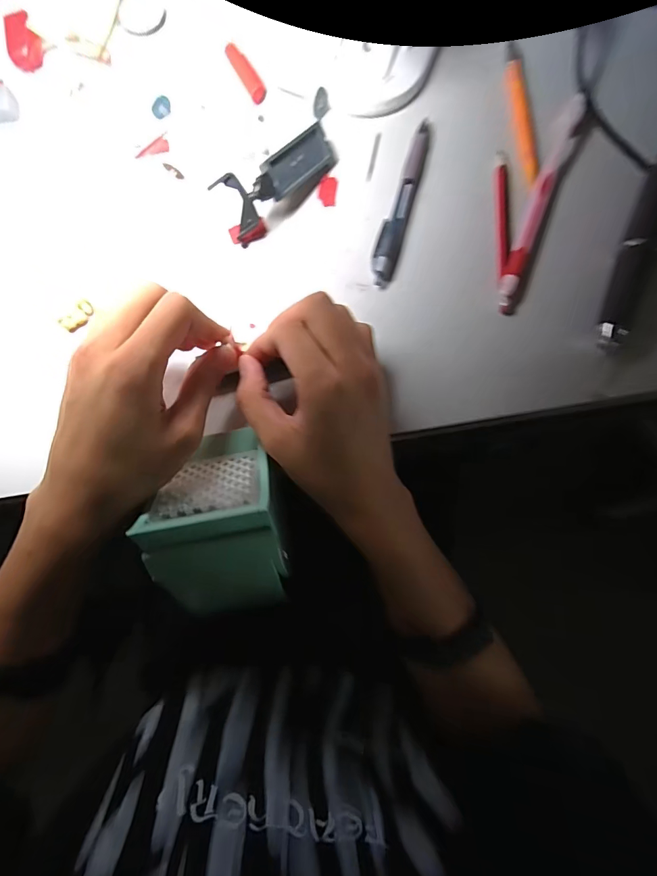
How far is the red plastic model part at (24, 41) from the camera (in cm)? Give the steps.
Opposite edges: (13, 12), (33, 72)
True size across the view ≈ 5.1 cm
Size in the image = √((33 − 13)² + (72 − 12)²) = 63 px
Focal length ≈ 390 px
Depth = focal length × true size / size in the image = 390 × 5.1 / 63 = 31.6 cm
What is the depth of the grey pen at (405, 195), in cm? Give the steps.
Opposite edges: (427, 120), (376, 286)
True size across the view ≈ 13.2 cm
Size in the image = √((427 − 376)² + (286 − 120)²) = 174 px
Depth = focal length × true size / size in the image = 390 × 13.2 / 174 = 29.6 cm
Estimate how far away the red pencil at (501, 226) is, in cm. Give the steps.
Opposite edges: (500, 154), (504, 274)
True size across the view ≈ 9.1 cm
Size in the image = √((504 − 500)² + (274 − 154)²) = 120 px
Depth = focal length × true size / size in the image = 390 × 9.1 / 120 = 29.6 cm
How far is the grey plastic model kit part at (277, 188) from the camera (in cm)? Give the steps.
Opposite edges: (208, 189), (321, 124)
True size across the view ≈ 9.7 cm
Size in the image = √((321 − 208)² + (189 − 124)²) = 130 px
Depth = focal length × true size / size in the image = 390 × 9.7 / 130 = 29.1 cm
